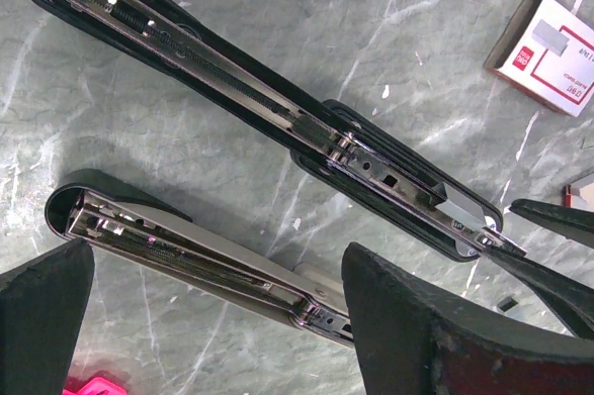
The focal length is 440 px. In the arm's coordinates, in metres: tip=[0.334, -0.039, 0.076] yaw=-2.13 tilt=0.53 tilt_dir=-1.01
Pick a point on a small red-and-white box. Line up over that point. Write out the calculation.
Small red-and-white box: pixel (552, 56)
Where the gripper would land: (185, 172)
Error right in the picture: about 0.188 m
Error up in the picture: about 0.053 m
Picture right, in the arm's axes = (cos(yaw), sin(yaw)) = (cos(-2.13), sin(-2.13)) = (-0.531, -0.848)
Picture up, in the arm's axes = (-sin(yaw), cos(yaw)) = (0.848, -0.531)
Move = error right * picture right + error up * picture up = 0.188 * (-0.531, -0.848) + 0.053 * (0.848, -0.531) = (-0.055, -0.188) m
Target = tip + move = (0.334, -0.039) + (-0.055, -0.188) = (0.279, -0.227) m
Length of the move = sqrt((-0.055)^2 + (-0.188)^2) = 0.196 m
Lined up to begin with (within 0.02 m)? 0.196 >= 0.02, so no
